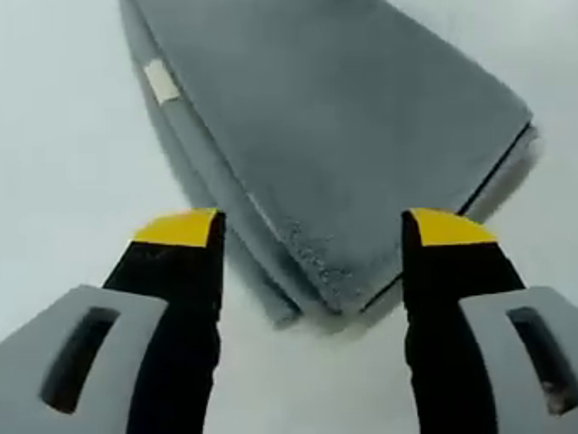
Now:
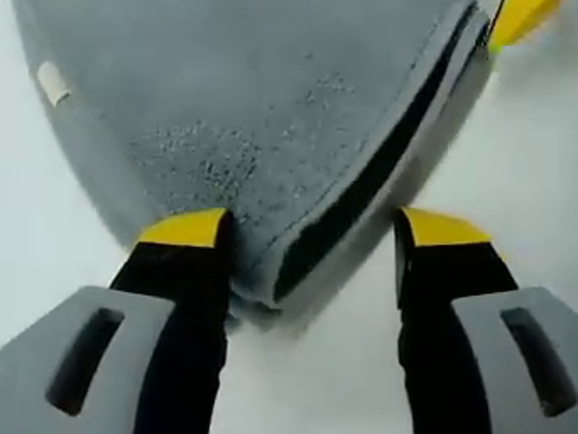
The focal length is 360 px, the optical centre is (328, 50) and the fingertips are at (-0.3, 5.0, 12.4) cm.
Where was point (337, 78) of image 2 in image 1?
[415, 154]
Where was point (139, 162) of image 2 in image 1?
[234, 179]
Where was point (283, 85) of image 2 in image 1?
[379, 144]
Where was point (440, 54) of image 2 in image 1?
[499, 159]
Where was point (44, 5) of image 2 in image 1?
[157, 7]
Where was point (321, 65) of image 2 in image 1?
[405, 140]
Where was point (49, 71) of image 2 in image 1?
[160, 70]
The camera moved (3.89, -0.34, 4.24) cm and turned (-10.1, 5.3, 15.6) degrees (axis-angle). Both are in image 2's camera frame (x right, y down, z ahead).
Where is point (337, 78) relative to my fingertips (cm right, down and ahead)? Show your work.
Match in image 1: (415, 154)
Lens distortion: too large to triangulate
Depth by eye: about 15.1 cm
Right of the camera = (x - centre x) * depth / focal length = (337 - 328) * 15.1 / 360 = 0.4 cm
Down from the camera = (y - centre y) * depth / focal length = (78 - 50) * 15.1 / 360 = 1.2 cm
From the fingertips = (right, down, depth) - fingertips = (0.4, 1.2, 15.1) - (-0.3, 5.0, 12.4) = (0.7, -3.8, 2.7) cm
Between the fingers? no
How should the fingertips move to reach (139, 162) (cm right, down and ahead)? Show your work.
Match in image 1: (234, 179)
Lens distortion: too large to triangulate
Depth by eye: about 13.4 cm
Right of the camera: about -8.1 cm
Down from the camera: about 4.8 cm
From the fingertips = (right, down, depth) - fingertips = (-8.1, 4.8, 13.4) - (-0.3, 5.0, 12.4) = (-7.8, -0.2, 1.0) cm
Between the fingers? no
